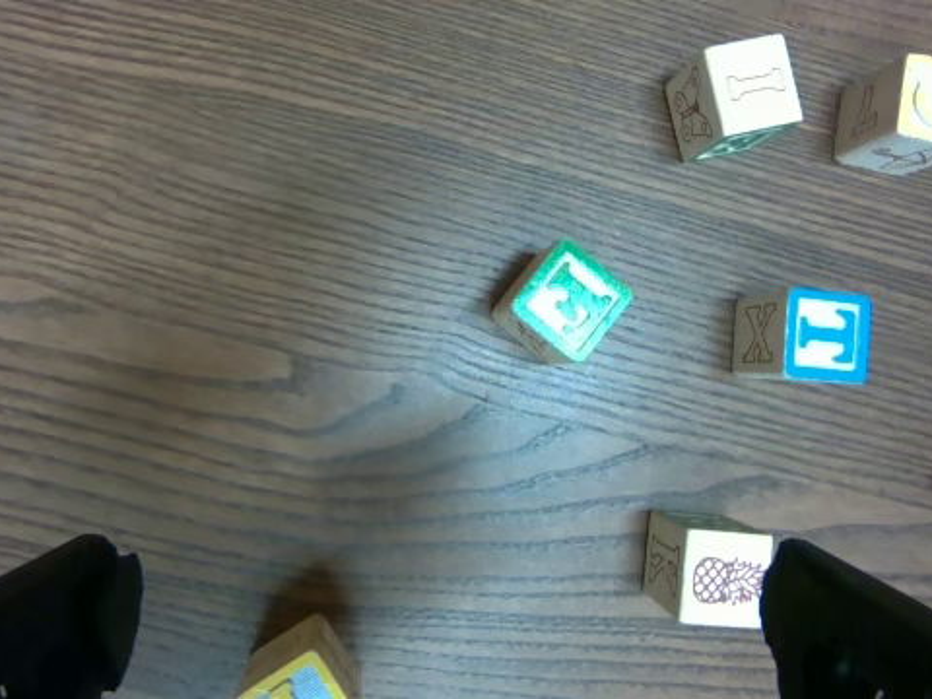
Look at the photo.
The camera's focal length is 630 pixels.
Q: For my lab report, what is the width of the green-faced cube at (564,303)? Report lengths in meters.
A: 0.032 m
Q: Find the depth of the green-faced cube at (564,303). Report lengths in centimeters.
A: 20.2 cm
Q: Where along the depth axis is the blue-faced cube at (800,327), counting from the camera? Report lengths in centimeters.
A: 20.9 cm
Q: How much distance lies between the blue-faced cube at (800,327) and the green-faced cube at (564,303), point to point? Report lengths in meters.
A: 0.081 m
